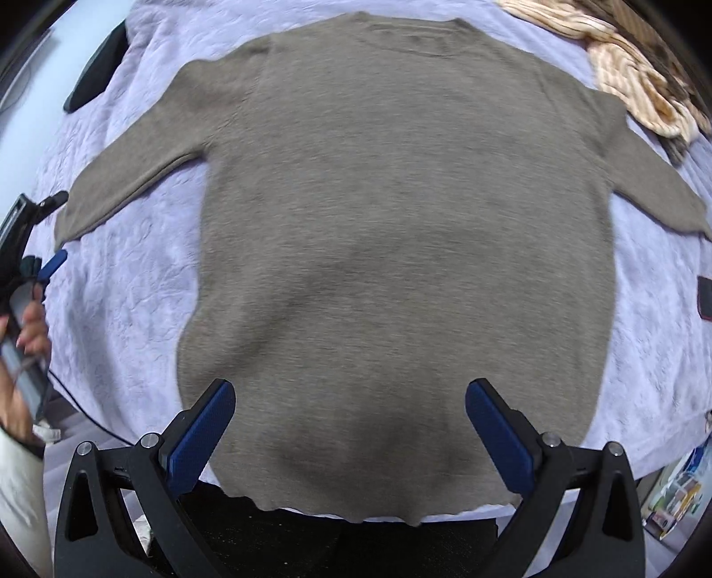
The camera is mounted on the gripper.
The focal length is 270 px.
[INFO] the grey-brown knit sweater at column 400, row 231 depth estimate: 0.186 m
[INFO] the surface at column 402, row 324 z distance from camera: 0.184 m
